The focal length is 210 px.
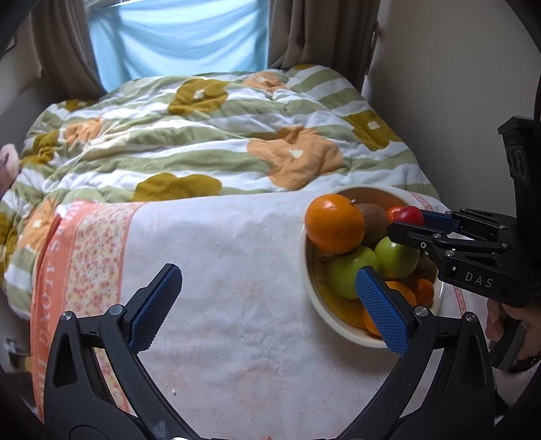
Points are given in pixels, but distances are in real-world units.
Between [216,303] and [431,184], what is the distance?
2.259 feet

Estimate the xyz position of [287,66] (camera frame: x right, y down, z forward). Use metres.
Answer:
(0.098, -0.754, 0.932)

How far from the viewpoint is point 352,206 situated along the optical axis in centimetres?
18.0

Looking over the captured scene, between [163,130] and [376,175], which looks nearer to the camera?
[376,175]

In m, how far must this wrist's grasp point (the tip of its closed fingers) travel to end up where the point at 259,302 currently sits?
0.090

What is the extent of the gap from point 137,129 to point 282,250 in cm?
69.4

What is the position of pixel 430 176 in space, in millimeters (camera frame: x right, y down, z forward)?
(724, -135, 723)

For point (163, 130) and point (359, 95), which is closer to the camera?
point (163, 130)

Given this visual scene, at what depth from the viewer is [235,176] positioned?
0.524 metres

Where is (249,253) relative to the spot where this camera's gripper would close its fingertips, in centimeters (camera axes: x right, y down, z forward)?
(-2.2, 1.6, 9.6)

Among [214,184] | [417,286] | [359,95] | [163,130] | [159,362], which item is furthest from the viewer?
[359,95]

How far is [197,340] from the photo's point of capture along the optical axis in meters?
0.166

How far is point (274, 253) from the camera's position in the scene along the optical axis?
228 millimetres

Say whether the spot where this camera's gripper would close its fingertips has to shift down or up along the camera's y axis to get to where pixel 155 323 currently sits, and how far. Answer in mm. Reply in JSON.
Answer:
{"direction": "down", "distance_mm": 19}

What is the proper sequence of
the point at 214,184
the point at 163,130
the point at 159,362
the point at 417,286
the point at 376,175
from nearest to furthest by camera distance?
the point at 159,362 → the point at 417,286 → the point at 214,184 → the point at 376,175 → the point at 163,130

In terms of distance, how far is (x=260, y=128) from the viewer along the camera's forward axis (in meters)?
0.635

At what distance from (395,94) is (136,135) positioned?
46.94 inches

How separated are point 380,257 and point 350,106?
0.793m

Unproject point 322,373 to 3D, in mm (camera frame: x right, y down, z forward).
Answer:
(52, 165, 153)

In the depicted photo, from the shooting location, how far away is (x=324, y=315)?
160 mm

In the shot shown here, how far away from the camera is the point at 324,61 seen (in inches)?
35.23

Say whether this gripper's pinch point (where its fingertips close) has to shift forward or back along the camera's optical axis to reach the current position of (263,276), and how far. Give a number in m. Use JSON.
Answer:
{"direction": "forward", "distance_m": 0.082}

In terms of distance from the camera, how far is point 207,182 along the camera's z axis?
0.502 meters

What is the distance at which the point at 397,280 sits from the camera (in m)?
0.174

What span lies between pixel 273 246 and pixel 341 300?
0.319ft

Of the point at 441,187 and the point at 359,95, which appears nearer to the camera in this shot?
the point at 441,187

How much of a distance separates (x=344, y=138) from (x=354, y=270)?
551mm
